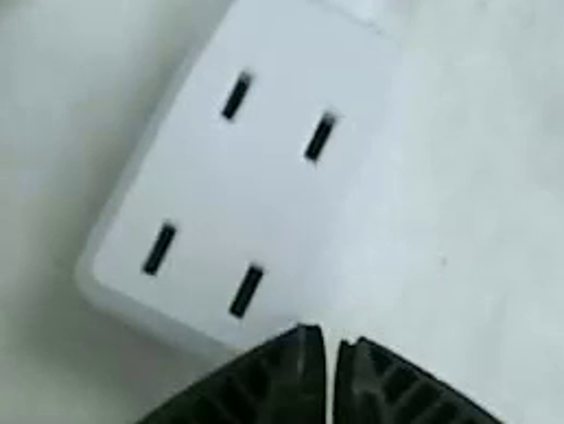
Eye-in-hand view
Query: When you look at this picture and think about how far things are from the camera, which would you say is nearer, the point at 444,97 or the white outlet block at 239,162?
[a] the white outlet block at 239,162
[b] the point at 444,97
Result: a
Query: How much distance separates the camera from the point at 447,180?
[a] 0.147 m
[b] 0.270 m
Result: a
Query: Which is further off, the point at 40,86 or the point at 239,191?
[a] the point at 40,86
[b] the point at 239,191
Result: a
